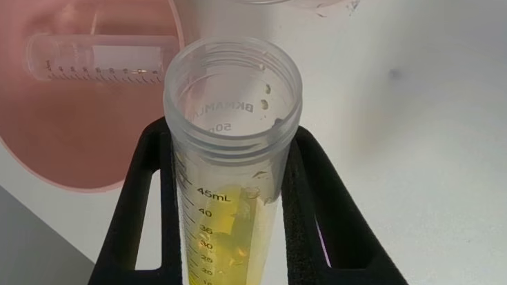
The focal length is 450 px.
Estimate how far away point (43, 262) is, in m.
0.660
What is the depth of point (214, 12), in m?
0.280
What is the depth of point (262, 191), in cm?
11.6
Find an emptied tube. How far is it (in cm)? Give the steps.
Position in the image: (101, 59)
Opposite edges: (101, 35), (101, 82)
Size in the image = 82 - 35 = 47 px
True size ≈ 2.8 cm
Distance from the camera = focal length · true size / size in the image = 450 · 2.8 / 47 = 26.8 cm
